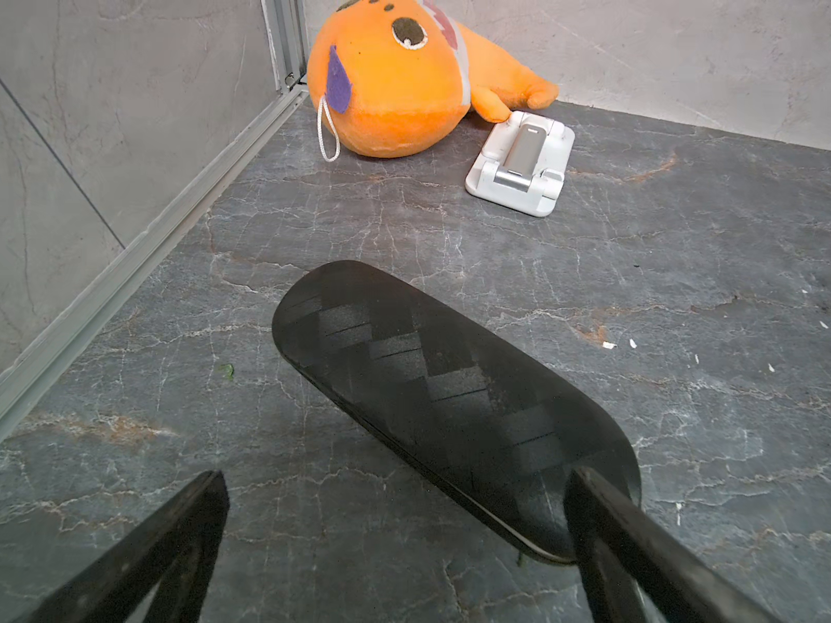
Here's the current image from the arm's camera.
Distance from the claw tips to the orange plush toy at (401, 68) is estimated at 211 millimeters.
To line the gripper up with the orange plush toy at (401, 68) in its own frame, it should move 4 millimeters right and 108 millimeters up.
